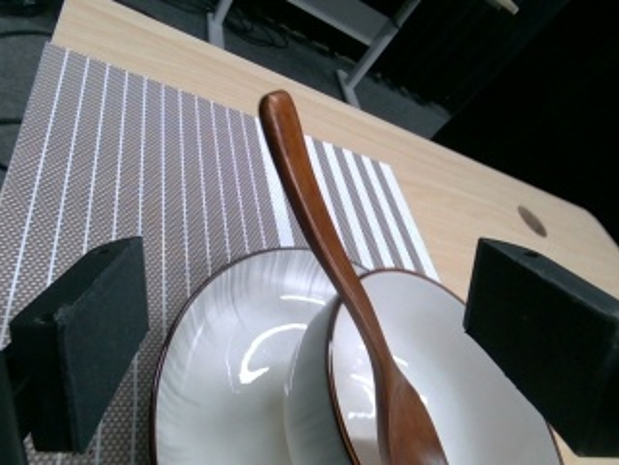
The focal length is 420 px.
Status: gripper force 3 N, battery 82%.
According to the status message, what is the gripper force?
The gripper force is 3 N.
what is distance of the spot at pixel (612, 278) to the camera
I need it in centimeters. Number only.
59.7
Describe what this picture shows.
A wooden spoon rests in a pale bowl with a brown rim, which sits on a matching dish over a striped placemat on a light wooden table, with two dark gripper fingers at the sides.
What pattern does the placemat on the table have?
Stripes
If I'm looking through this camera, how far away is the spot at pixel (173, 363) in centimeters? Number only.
15.5
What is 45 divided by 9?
5
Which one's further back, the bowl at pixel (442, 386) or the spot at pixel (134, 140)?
spot at pixel (134, 140)
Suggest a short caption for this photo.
Wooden spoon resting in a bowl
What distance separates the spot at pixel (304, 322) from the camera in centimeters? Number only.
23.0
